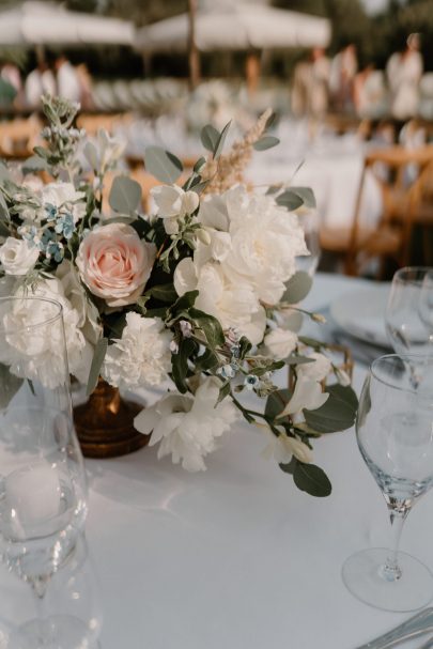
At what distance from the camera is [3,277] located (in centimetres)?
77

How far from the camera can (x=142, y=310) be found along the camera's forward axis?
755 millimetres

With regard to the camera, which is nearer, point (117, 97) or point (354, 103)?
point (354, 103)

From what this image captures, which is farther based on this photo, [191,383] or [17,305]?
[191,383]

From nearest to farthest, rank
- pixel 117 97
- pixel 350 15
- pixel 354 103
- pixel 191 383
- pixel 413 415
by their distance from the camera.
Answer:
1. pixel 413 415
2. pixel 191 383
3. pixel 354 103
4. pixel 117 97
5. pixel 350 15

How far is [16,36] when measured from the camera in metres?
6.66

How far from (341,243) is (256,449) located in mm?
2524

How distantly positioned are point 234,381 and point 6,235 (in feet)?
1.17

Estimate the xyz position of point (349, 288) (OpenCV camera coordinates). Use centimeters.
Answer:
(34, -9, 160)

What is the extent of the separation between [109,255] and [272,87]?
36.6ft

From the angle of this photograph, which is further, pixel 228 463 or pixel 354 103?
pixel 354 103

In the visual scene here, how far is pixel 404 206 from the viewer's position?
381 cm

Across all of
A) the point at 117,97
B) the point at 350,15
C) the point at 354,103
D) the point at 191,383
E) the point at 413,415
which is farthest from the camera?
the point at 350,15

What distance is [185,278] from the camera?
0.73 metres

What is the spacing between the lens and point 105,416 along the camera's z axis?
3.01 feet

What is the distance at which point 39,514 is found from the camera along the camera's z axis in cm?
60

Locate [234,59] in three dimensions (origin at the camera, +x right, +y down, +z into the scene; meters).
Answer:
(0.37, -5.47, 12.99)

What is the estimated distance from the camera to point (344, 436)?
0.97 meters

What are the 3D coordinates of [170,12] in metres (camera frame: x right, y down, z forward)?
(-0.97, -6.57, 13.25)

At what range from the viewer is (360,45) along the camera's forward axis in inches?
530

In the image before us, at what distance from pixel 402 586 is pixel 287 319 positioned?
369 millimetres

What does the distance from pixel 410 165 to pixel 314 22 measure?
330 cm

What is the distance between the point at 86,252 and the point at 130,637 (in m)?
0.41
